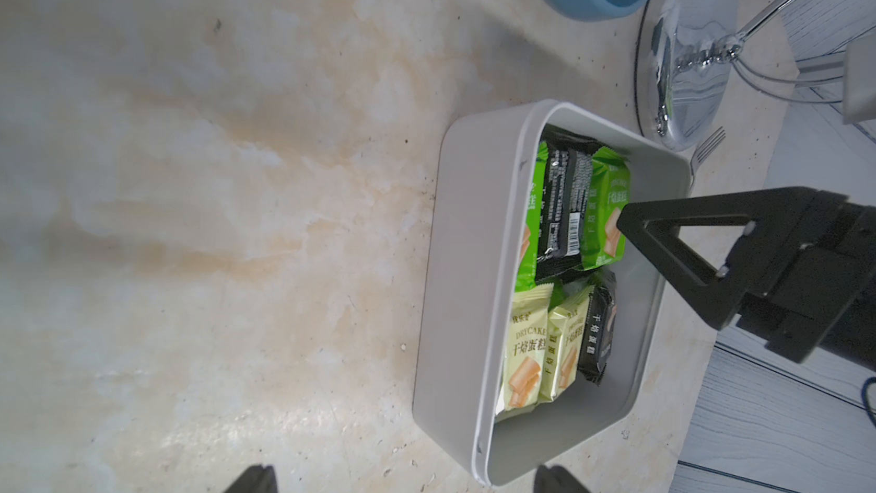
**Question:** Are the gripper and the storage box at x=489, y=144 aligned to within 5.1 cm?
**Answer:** no

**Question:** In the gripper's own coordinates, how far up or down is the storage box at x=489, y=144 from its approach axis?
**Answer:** 6.3 cm up

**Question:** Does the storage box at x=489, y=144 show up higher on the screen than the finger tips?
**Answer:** yes

